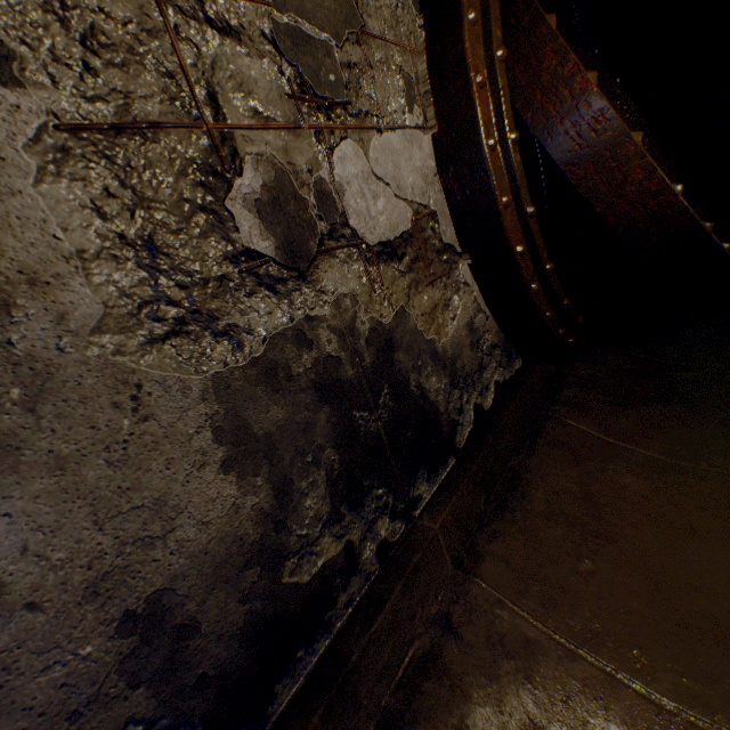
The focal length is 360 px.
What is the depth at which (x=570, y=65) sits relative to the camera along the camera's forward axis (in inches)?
61.2

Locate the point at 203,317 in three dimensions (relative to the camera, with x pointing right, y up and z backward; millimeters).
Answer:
(-399, 117, -902)

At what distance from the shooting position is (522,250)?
6.03 ft

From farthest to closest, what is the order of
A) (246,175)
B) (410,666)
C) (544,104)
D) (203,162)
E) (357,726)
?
(544,104)
(410,666)
(357,726)
(246,175)
(203,162)

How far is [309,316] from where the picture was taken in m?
1.15

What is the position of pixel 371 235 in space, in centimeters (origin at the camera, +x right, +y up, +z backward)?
(2, 49, -139)

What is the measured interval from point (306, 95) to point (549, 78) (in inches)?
46.1

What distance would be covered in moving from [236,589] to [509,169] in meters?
1.99

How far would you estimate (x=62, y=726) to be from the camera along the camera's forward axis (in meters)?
0.67

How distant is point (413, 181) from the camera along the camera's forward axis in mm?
1621

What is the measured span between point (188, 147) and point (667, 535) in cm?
232

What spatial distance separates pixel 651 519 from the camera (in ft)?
5.58

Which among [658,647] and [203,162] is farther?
[658,647]

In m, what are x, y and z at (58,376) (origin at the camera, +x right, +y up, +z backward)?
(-0.58, -0.02, -0.69)

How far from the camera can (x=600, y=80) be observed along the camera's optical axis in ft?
9.62

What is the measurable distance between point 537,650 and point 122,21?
212 cm

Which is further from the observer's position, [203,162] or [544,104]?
[544,104]

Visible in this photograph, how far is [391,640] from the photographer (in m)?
1.21

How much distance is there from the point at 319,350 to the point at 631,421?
2166mm

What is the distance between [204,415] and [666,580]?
1.86 m

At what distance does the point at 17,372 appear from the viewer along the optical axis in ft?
2.13

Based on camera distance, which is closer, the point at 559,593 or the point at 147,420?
the point at 147,420

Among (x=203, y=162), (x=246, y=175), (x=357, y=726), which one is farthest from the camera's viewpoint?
(x=357, y=726)
